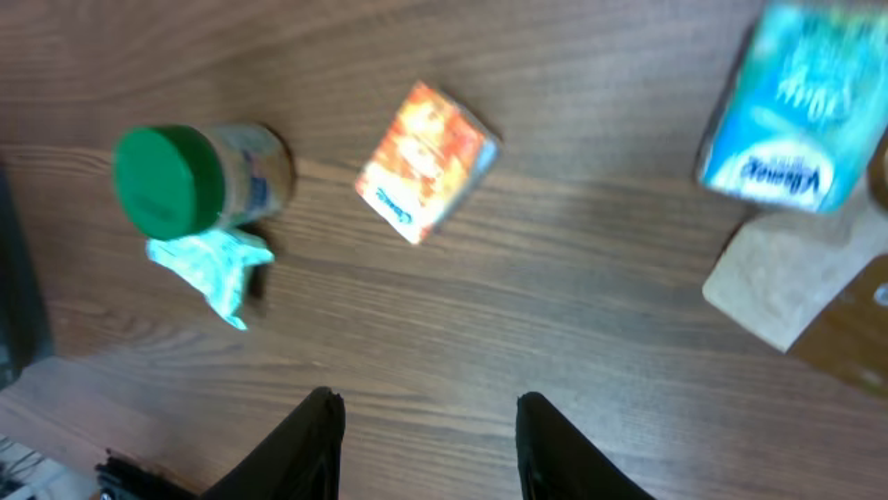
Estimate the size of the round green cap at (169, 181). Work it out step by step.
Physical span ≈ 6.3 cm
Edge pixels: (164, 125), (175, 237)
Span in the image = √((175 - 164)² + (237 - 125)²) = 113 px
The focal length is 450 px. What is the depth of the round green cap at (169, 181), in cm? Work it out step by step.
Depth = focal length × physical span / span in the image = 450 × 6.3 / 113 = 25.1 cm
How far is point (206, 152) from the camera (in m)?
0.255
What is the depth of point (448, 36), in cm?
25.0
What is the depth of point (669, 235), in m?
0.231
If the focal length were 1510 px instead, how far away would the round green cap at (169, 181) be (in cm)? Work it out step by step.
Depth = focal length × physical span / span in the image = 1510 × 6.3 / 113 = 84.2 cm
